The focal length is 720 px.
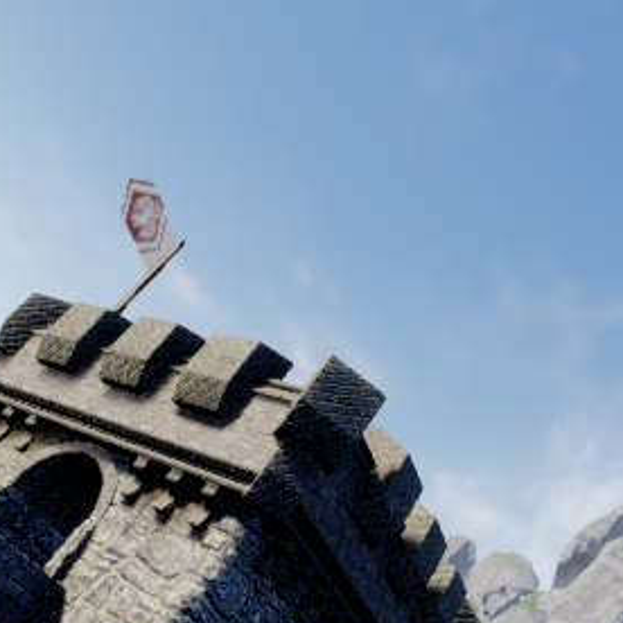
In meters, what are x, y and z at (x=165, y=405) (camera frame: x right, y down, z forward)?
(-3.12, 2.14, 15.48)

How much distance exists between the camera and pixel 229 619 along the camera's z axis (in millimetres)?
12595

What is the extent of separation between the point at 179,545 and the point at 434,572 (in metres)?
7.02

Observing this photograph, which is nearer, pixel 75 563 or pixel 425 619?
pixel 75 563

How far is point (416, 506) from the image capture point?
667 inches

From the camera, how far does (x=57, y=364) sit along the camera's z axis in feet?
58.1

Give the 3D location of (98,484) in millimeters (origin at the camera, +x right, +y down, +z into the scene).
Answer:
(-5072, 4229, 16879)

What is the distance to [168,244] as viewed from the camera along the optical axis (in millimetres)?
22279

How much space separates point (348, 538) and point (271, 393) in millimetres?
3450

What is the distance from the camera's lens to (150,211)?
2125cm

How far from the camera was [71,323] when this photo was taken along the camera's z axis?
722 inches

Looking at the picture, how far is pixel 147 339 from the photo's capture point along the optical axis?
16611mm

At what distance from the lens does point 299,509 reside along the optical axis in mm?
13029

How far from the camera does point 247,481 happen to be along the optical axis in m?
13.1

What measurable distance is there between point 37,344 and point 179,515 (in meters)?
7.90

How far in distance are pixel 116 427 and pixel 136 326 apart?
8.90ft

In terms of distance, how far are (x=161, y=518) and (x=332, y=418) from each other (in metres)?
3.91

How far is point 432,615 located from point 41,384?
1132 cm

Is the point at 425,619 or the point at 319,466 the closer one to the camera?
the point at 319,466

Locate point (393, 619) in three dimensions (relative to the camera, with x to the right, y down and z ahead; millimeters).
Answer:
(2021, 7646, 16671)
